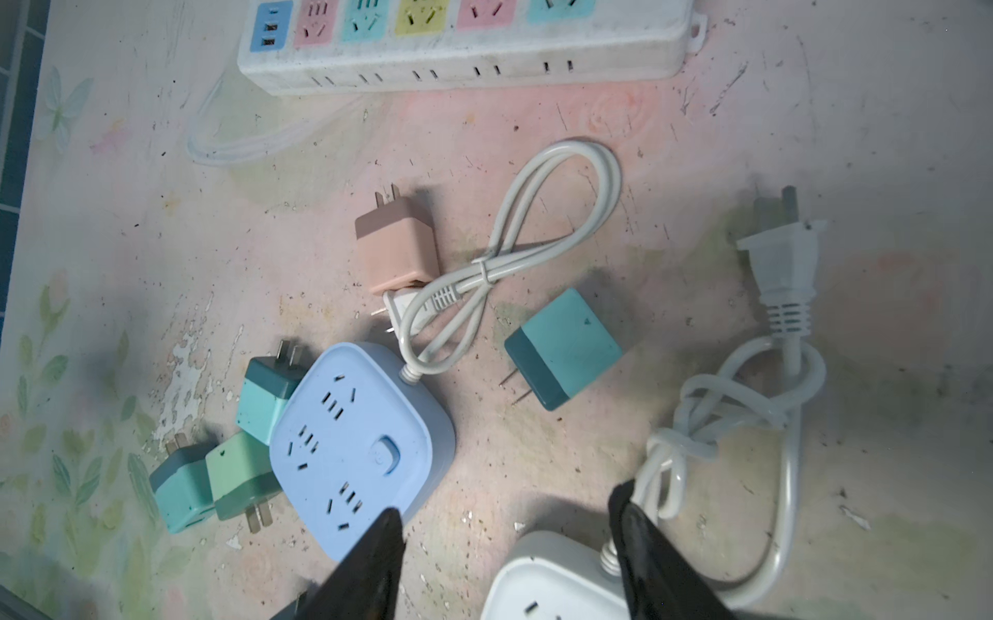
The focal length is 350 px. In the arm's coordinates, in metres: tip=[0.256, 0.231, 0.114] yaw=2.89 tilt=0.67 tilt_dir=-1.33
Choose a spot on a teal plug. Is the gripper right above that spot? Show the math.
Teal plug: at (274, 375)
Spot straight below the gripper: (568, 444)
Offset right in the image ≈ -0.188 m
Offset up in the image ≈ 0.032 m
Image right, in the arm's axes = (cos(yaw), sin(yaw)) = (cos(2.89), sin(2.89)) = (-0.969, 0.249)
Image up, in the arm's axes = (-sin(yaw), cos(yaw)) = (-0.249, -0.969)
Move = offset right × image right + offset up × image up = -0.188 × (-0.969, 0.249) + 0.032 × (-0.249, -0.969) = (0.174, -0.078) m
Goal = tip + move = (0.256, 0.231) + (0.174, -0.078) = (0.430, 0.153) m
Length of the move = √(0.174² + (-0.078)²) = 0.191 m
Lined up (within 0.02 m)? 0.191 ≥ 0.02, so no
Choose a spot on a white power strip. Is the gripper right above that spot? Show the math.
White power strip: at (315, 46)
Spot straight below the gripper: (568, 444)
Offset right in the image ≈ -0.165 m
Offset up in the image ≈ 0.244 m
Image right, in the arm's axes = (cos(yaw), sin(yaw)) = (cos(2.89), sin(2.89)) = (-0.969, 0.249)
Image up, in the arm's axes = (-sin(yaw), cos(yaw)) = (-0.249, -0.969)
Move = offset right × image right + offset up × image up = -0.165 × (-0.969, 0.249) + 0.244 × (-0.249, -0.969) = (0.099, -0.278) m
Goal = tip + move = (0.256, 0.231) + (0.099, -0.278) = (0.355, -0.047) m
Length of the move = √(0.099² + (-0.278)²) = 0.295 m
Lined up (within 0.02 m)? 0.295 ≥ 0.02, so no
